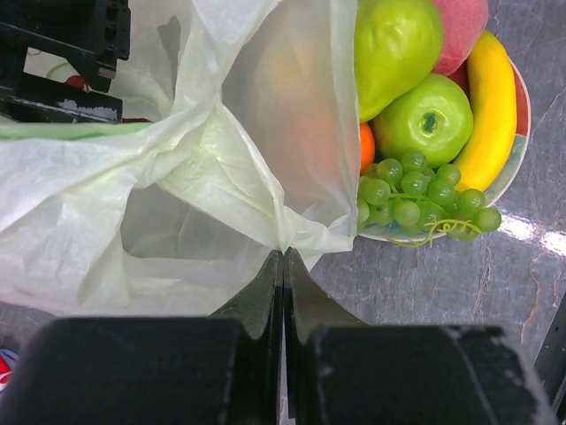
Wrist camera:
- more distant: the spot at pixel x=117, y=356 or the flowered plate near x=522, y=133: flowered plate near x=522, y=133
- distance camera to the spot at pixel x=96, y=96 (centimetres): 22
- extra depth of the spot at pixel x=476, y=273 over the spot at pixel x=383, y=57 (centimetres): 9
